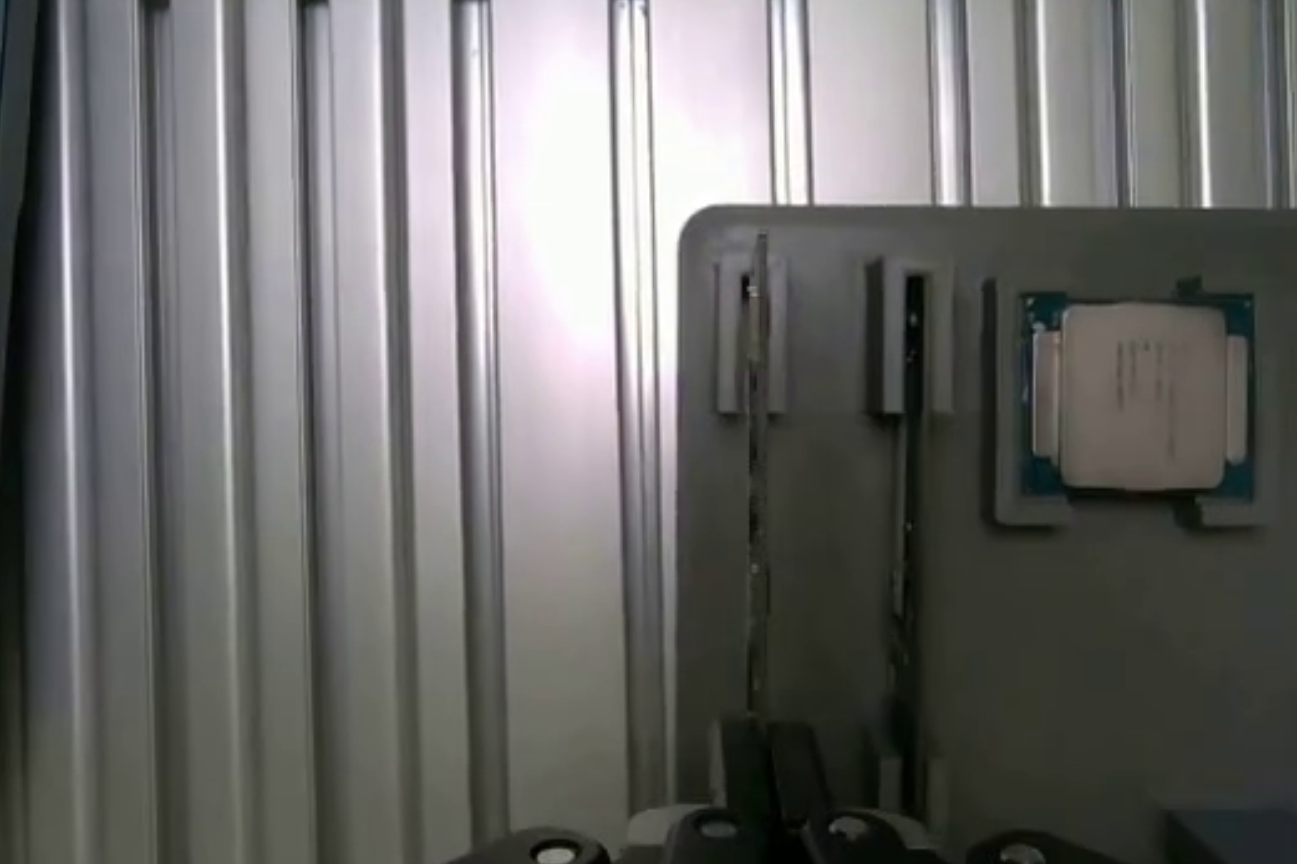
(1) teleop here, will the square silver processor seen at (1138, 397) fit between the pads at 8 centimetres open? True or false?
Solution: true
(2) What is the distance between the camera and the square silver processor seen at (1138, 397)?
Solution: 22.1 centimetres
